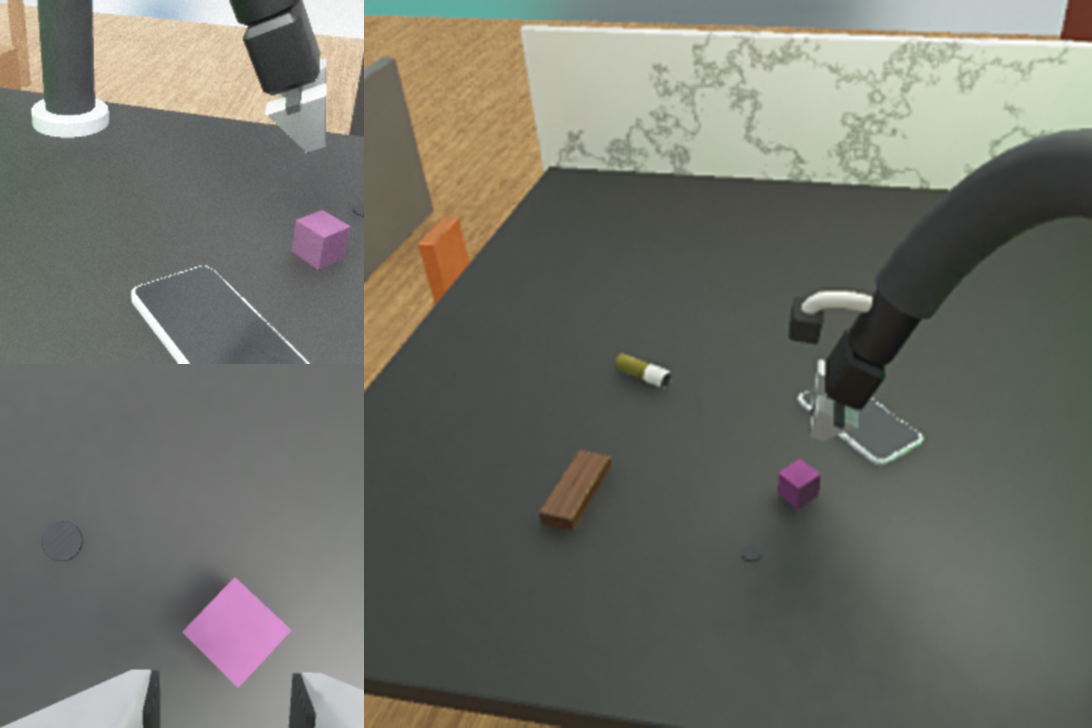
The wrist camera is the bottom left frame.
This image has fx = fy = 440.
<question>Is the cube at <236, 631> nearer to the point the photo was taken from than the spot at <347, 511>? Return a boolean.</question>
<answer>True</answer>
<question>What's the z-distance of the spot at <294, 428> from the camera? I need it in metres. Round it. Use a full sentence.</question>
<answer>In camera coordinates, the spot at <294, 428> has a depth of 0.22 metres.</answer>
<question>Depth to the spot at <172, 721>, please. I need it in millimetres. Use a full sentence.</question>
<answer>The distance between the lens and the spot at <172, 721> is 195 millimetres.</answer>
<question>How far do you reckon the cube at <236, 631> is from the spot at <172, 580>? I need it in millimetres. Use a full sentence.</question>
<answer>Measured point to point, the cube at <236, 631> and the spot at <172, 580> are 48 millimetres apart.</answer>
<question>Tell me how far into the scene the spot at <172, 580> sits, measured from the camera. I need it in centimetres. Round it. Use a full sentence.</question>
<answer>In this image, the depth of the spot at <172, 580> is roughly 21 centimetres.</answer>
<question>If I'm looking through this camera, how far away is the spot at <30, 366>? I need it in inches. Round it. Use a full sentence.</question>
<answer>The range from the camera to the spot at <30, 366> is 9 inches.</answer>
